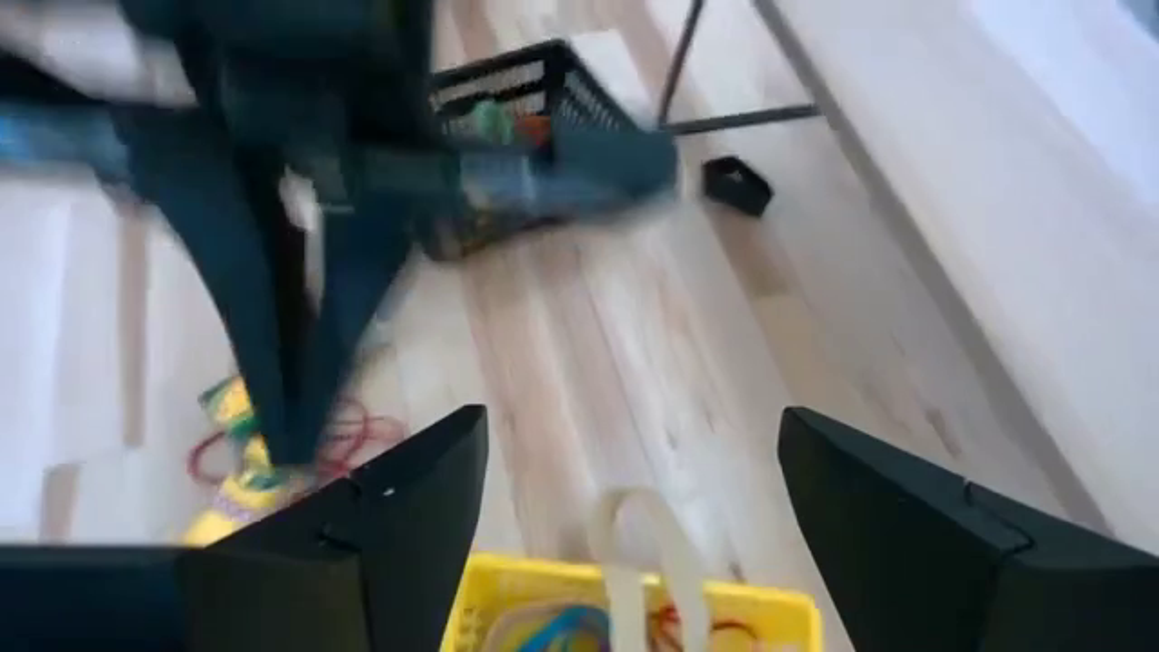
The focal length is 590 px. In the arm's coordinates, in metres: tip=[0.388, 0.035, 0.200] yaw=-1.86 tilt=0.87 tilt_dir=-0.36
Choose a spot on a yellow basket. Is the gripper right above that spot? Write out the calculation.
Yellow basket: at (509, 582)
Where the gripper would land: (562, 571)
Offset right in the picture: about -0.025 m
Offset up in the picture: about -0.010 m
Picture right, in the arm's axes = (cos(yaw), sin(yaw)) = (cos(-1.86), sin(-1.86)) = (-0.285, -0.958)
Picture up, in the arm's axes = (-sin(yaw), cos(yaw)) = (0.958, -0.285)
Move = offset right * picture right + offset up * picture up = -0.025 * (-0.285, -0.958) + (-0.010) * (0.958, -0.285) = (-0.002, 0.027) m
New position = tip + move = (0.388, 0.035) + (-0.002, 0.027) = (0.386, 0.062) m
Length of the move = sqrt((-0.002)^2 + 0.027^2) = 0.027 m
Lined up (within 0.02 m)? 0.027 >= 0.02, so no
